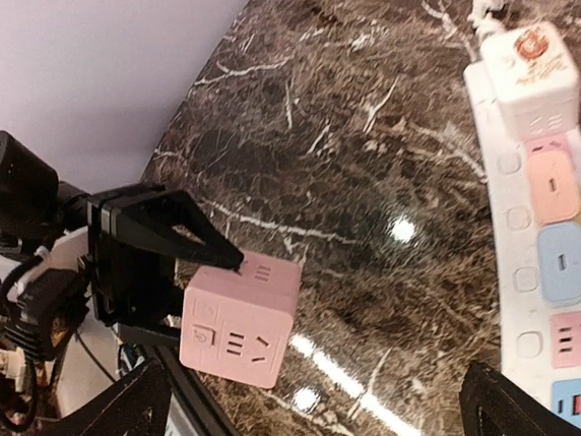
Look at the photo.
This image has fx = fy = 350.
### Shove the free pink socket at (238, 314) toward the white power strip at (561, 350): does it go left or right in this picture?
right

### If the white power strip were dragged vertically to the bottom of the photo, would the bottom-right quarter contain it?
yes

